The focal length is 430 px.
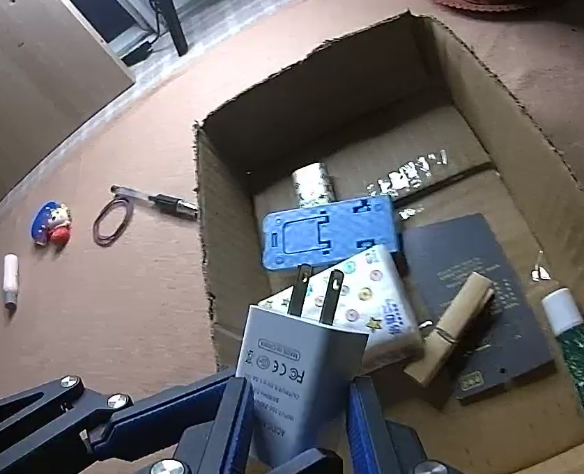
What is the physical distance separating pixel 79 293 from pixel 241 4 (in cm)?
39.9

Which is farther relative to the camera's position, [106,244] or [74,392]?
[106,244]

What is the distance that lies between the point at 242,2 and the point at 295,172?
0.36m

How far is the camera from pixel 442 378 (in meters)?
0.19

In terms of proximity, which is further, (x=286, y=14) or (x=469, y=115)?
(x=286, y=14)

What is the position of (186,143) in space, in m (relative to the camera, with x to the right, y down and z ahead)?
(-0.098, -0.088, 0.388)

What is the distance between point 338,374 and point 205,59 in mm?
430

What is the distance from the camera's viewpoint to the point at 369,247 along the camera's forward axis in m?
0.23

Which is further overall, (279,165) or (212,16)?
(212,16)

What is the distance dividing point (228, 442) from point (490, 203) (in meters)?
0.20

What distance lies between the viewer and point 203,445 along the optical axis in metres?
0.09

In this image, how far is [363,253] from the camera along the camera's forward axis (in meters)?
0.22

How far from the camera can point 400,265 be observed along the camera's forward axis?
228mm

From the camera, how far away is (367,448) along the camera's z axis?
0.08 meters

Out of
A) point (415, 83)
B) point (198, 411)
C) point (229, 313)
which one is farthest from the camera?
point (415, 83)

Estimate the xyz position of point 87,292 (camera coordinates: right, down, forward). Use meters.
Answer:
(-0.187, 0.048, 0.360)

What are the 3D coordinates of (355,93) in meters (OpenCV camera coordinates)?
(0.043, -0.098, 0.280)

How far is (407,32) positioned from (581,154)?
0.433 feet

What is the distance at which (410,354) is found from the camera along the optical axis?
0.631ft

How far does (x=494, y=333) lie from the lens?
186 mm

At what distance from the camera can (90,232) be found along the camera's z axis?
0.40 meters

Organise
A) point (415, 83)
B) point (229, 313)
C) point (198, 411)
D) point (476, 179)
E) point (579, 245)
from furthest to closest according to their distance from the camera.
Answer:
point (415, 83) > point (476, 179) > point (229, 313) > point (579, 245) > point (198, 411)

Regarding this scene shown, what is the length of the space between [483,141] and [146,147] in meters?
0.32
